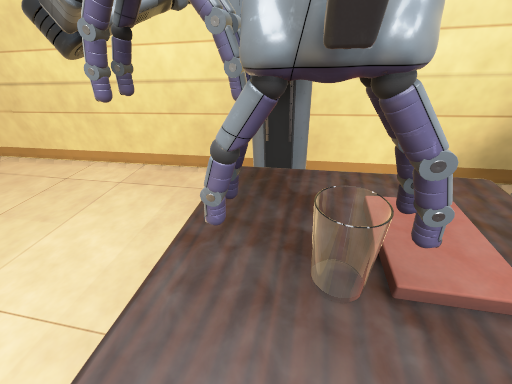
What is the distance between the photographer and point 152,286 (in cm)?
28.4

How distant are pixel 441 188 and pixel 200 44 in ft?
5.528

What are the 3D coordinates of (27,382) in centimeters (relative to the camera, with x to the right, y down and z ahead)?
(-69.4, 57.8, 71.8)

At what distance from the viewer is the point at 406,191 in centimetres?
20.7

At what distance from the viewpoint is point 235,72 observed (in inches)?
9.44

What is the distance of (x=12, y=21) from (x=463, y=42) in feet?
9.296

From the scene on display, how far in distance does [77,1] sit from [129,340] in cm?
50.6

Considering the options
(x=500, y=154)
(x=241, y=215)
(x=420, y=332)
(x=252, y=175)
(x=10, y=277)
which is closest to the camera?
(x=420, y=332)

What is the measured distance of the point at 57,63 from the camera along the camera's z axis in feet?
5.709

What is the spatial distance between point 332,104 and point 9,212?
2.176 metres

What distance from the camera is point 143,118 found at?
1833mm

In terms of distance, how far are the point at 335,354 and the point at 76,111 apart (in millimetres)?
2429

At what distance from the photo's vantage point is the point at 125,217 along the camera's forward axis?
1416mm

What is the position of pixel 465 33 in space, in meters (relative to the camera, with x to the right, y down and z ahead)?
(1.073, -0.811, 1.211)

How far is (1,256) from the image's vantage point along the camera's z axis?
1179 mm

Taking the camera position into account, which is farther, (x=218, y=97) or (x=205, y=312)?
(x=218, y=97)

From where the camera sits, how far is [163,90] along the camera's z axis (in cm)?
168.6

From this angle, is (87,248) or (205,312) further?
(87,248)

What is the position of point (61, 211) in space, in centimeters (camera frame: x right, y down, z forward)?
(-123.2, 12.3, 149.8)

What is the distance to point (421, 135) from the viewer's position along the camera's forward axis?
0.455ft

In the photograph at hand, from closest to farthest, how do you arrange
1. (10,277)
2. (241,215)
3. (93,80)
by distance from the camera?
(93,80) → (241,215) → (10,277)

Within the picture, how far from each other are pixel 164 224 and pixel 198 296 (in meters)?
1.168
